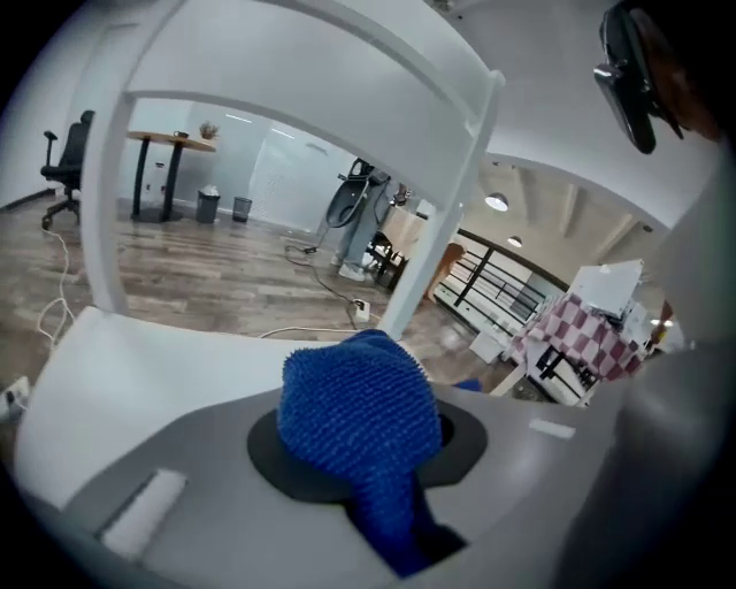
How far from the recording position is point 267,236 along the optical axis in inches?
67.78

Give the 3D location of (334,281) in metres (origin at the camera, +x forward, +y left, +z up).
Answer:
(1.400, 0.242, 0.082)

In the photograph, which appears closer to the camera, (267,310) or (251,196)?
(267,310)

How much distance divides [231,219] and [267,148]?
3.381 ft

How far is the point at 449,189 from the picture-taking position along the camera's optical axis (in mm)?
161

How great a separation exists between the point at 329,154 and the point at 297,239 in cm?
141.9

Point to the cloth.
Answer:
[359,414]

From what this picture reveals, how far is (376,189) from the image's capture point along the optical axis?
4.150ft

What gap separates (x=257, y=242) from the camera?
1.468 metres

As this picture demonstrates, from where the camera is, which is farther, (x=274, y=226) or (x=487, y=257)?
(x=274, y=226)

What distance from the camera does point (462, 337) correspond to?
1.474 metres

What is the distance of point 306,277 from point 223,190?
6.199 feet

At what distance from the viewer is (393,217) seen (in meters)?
1.400

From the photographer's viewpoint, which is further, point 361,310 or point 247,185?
point 247,185

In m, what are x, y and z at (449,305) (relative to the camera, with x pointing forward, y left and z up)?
(2.008, -1.052, -0.175)

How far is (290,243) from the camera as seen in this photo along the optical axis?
1.815m

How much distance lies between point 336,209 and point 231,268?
89.8 centimetres

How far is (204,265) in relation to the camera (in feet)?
2.754
